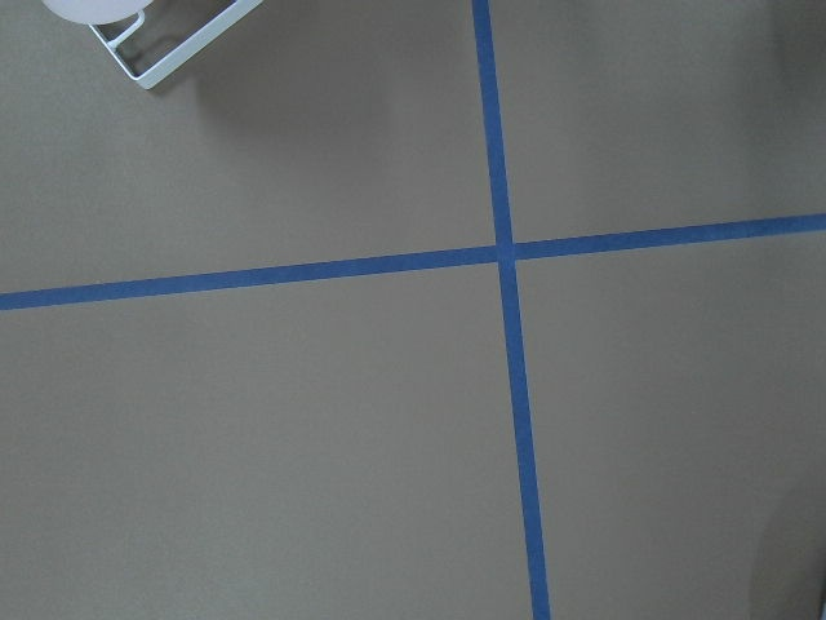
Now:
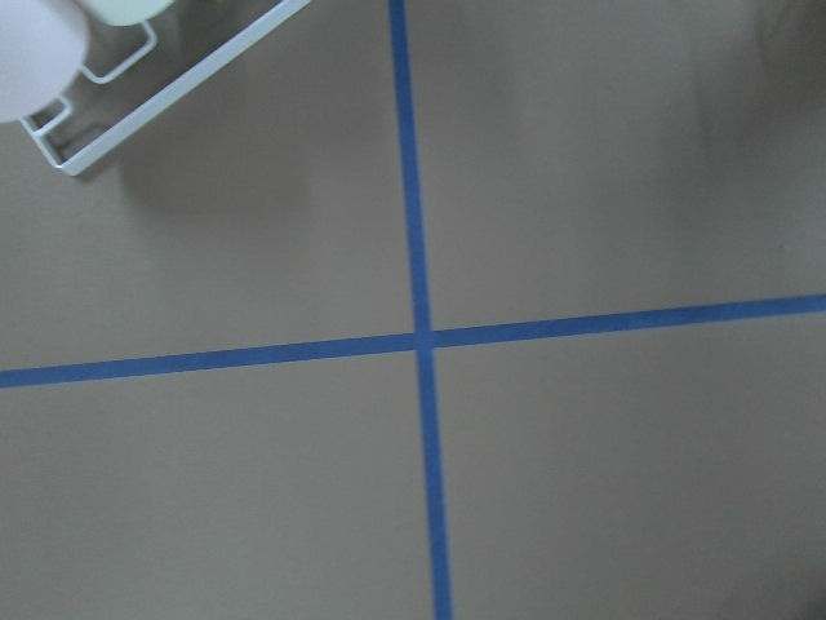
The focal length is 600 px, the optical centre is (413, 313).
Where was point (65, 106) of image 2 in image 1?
[138, 18]
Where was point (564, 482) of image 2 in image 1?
[641, 386]
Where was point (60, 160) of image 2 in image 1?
[134, 74]
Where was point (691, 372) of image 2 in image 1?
[762, 281]
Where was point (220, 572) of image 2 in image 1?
[312, 475]
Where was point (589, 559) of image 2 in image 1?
[663, 457]
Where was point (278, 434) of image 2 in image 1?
[365, 344]
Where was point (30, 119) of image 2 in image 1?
[101, 30]
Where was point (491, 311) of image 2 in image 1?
[571, 224]
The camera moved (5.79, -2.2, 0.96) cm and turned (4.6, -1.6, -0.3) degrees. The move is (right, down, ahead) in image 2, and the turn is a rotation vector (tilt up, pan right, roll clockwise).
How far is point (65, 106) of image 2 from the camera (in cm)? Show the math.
Match in image 1: (138, 18)
Lens distortion: small
Without the rotation = (138, 18) rotated by (-4.6, 1.6, 0.3) degrees = (168, 77)
Shift in x = 168 − 65 = 103 px
Pixels from centre = 168 − 413 = -245 px
Depth = (focal length × move right − pixels from centre × move ahead) / shift = (600 × 5.79 − (-245) × 0.96) / 103 = (3474 − (-235.2)) / 103 = 3709.2 / 103 = 36.0 cm
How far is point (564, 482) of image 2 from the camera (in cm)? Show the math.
Match in image 1: (641, 386)
Lens distortion: small
Without the rotation = (641, 386) rotated by (-4.6, 1.6, 0.3) degrees = (663, 438)
Shift in x = 663 − 564 = 99 px
Pixels from centre = 663 − 413 = 250 px
Depth = (focal length × move right − pixels from centre × move ahead) / shift = (600 × 5.79 − 250 × 0.96) / 99 = (3474 − 240) / 99 = 3234 / 99 = 32.7 cm
